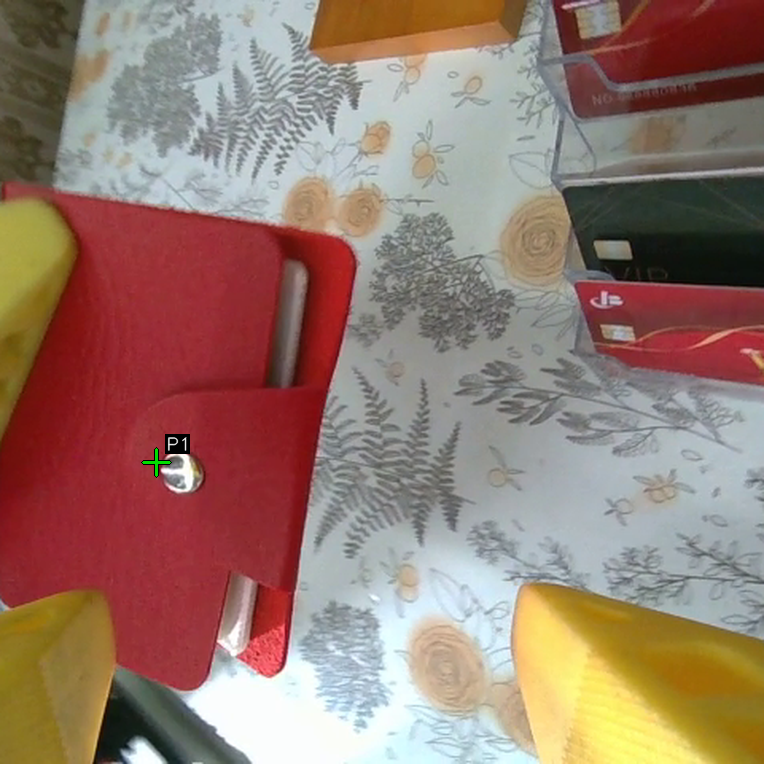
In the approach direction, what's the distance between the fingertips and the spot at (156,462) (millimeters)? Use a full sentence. The forward offset of the spot at (156,462) from the gripper's fingertips along the tool axis is 48 mm.
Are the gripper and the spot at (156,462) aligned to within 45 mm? Yes.
